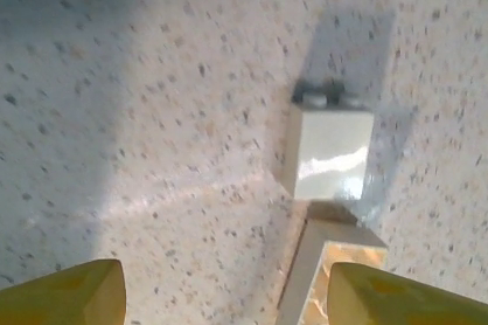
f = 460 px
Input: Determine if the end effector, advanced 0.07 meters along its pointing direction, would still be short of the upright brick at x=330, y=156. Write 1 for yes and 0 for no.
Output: 1
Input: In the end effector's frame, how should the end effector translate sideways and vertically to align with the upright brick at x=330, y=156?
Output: Right by 0.042 meters; down by 0.025 meters
